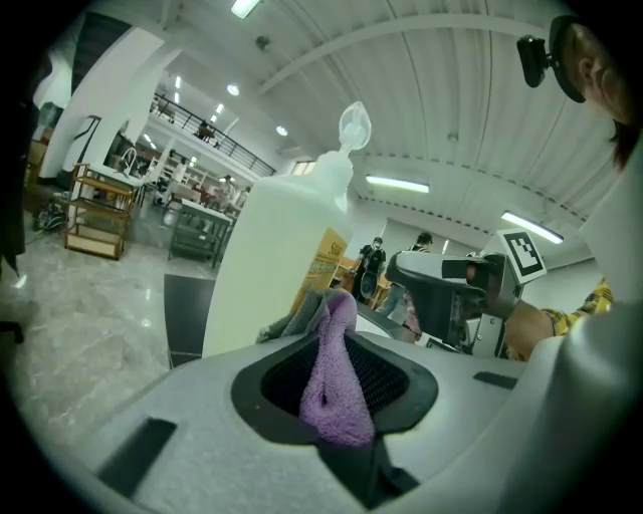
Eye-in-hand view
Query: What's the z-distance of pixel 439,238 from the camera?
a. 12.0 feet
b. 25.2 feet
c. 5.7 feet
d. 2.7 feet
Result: a
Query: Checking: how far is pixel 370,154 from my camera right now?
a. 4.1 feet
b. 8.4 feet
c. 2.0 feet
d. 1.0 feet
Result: b
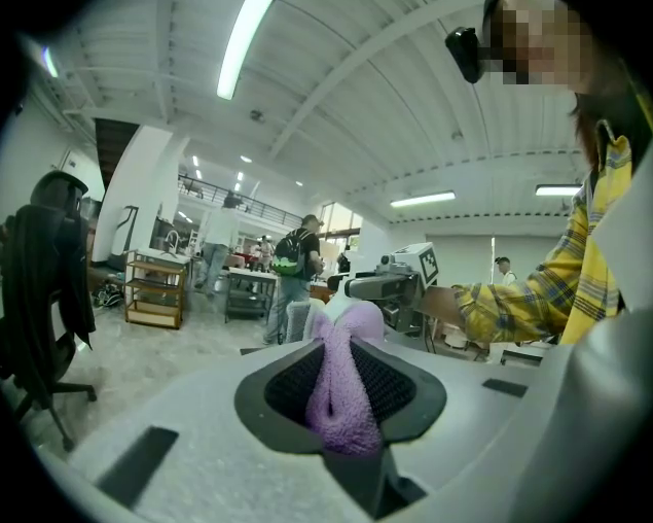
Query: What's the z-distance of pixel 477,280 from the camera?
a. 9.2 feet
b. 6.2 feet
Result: a
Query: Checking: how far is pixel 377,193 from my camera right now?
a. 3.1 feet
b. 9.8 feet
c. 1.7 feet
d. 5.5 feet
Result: b
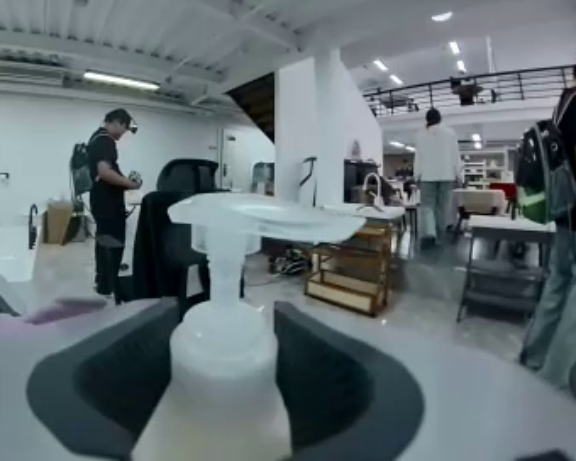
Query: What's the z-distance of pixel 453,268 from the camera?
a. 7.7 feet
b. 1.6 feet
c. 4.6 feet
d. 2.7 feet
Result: a
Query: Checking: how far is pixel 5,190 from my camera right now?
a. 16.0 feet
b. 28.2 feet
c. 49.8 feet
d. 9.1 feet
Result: d
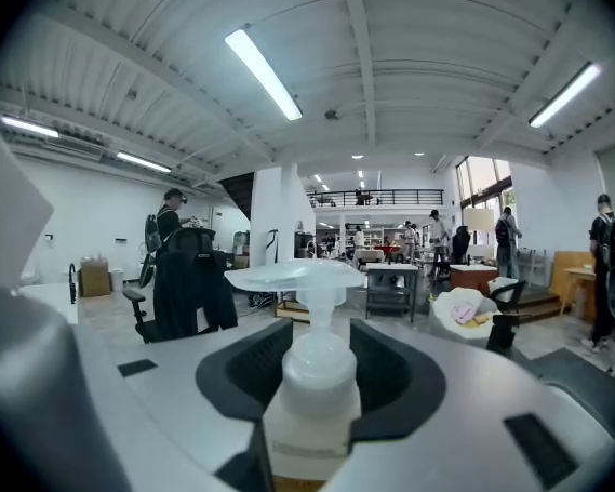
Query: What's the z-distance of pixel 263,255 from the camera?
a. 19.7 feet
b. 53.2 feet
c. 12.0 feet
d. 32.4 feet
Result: c
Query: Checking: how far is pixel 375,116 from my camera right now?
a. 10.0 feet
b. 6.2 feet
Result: b
